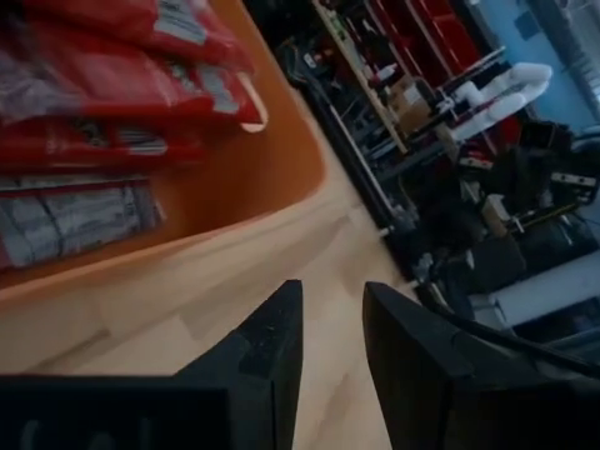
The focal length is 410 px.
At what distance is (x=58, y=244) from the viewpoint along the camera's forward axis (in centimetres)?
19.8

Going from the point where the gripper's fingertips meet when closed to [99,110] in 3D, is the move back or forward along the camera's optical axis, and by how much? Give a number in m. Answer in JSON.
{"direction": "forward", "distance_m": 0.025}

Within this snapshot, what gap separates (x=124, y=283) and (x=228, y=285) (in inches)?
3.64

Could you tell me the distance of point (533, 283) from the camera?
5.013 metres

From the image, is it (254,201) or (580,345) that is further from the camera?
(580,345)

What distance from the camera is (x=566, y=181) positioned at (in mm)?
531

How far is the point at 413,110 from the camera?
3218mm

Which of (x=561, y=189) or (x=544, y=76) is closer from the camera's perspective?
(x=561, y=189)

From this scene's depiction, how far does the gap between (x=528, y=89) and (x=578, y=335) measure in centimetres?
389.9

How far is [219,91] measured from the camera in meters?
0.215

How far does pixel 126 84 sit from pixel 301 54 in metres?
3.219

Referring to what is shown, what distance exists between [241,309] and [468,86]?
282.0cm

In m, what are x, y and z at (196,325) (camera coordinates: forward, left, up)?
(0.265, 0.068, -0.066)

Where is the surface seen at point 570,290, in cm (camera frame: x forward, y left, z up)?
(484.5, -327.6, -79.6)

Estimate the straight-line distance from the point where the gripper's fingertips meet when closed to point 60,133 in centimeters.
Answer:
12.8

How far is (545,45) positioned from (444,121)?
2.770 meters

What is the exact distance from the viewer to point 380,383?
8.9 cm

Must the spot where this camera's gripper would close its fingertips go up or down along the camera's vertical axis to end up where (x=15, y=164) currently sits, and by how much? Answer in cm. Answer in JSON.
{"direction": "up", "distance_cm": 4.4}

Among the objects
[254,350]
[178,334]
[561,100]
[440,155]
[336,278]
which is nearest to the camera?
[254,350]

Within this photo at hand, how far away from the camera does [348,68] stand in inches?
120.60

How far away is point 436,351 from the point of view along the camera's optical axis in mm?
66

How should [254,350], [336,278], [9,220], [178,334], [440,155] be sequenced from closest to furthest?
[254,350]
[9,220]
[178,334]
[336,278]
[440,155]

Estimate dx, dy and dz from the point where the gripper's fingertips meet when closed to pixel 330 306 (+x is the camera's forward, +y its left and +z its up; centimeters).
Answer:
(33.3, -2.3, -6.9)

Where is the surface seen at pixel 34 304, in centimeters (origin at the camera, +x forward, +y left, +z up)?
(18.7, 12.4, -3.7)

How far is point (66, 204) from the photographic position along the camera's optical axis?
0.684ft

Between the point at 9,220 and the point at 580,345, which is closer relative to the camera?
the point at 9,220

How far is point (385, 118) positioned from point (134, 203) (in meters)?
2.976
